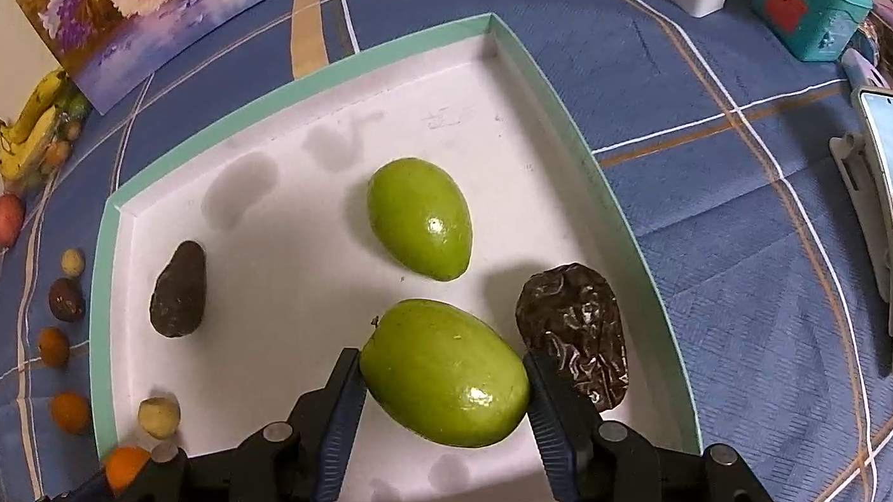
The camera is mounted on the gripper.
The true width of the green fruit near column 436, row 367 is 4.7 cm.
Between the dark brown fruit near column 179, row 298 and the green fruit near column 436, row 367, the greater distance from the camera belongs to the dark brown fruit.
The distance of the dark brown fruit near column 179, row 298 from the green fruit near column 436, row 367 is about 14.3 cm.
